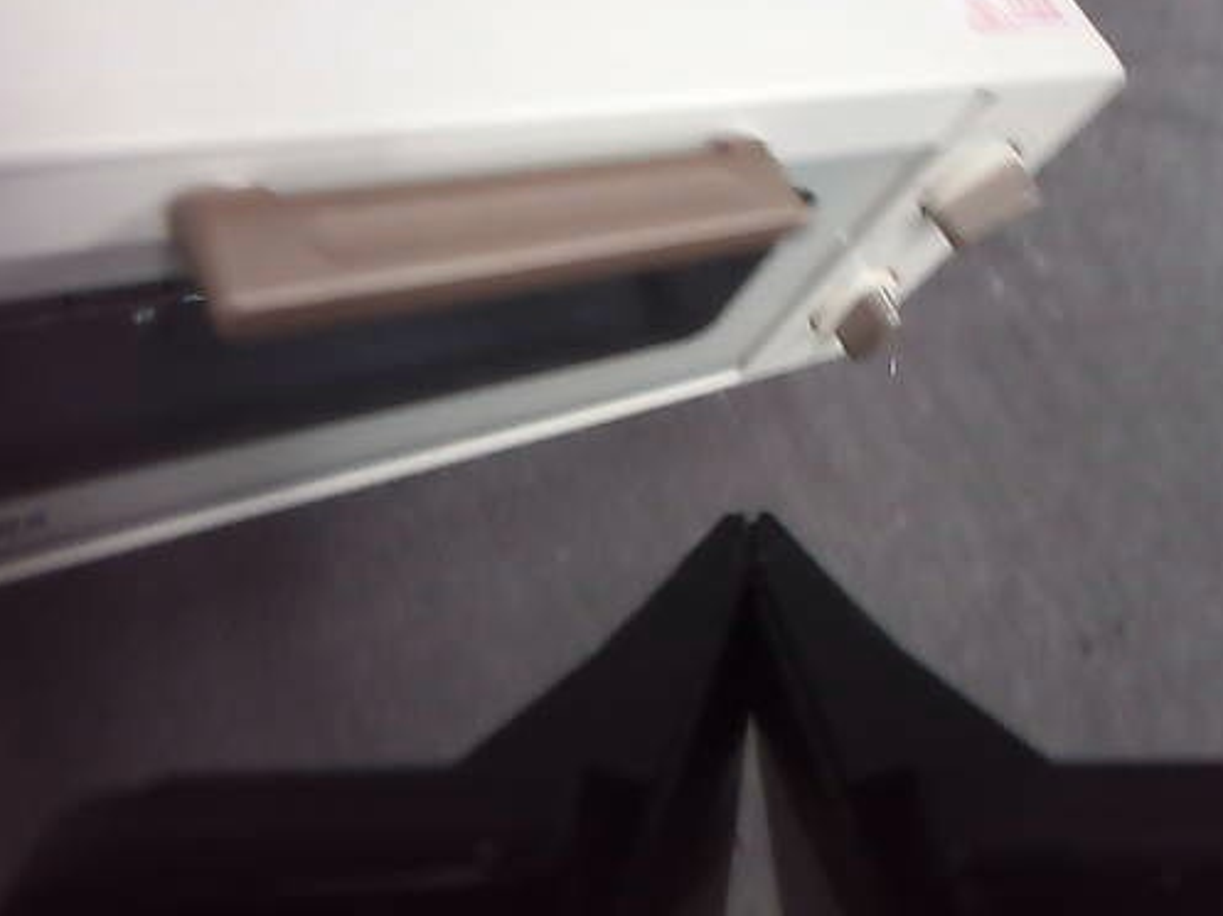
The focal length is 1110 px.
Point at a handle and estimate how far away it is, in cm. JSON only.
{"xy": [281, 262], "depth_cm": 20.0}
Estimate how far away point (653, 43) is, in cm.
25.8
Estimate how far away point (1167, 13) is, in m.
0.888
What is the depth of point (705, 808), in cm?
9.6
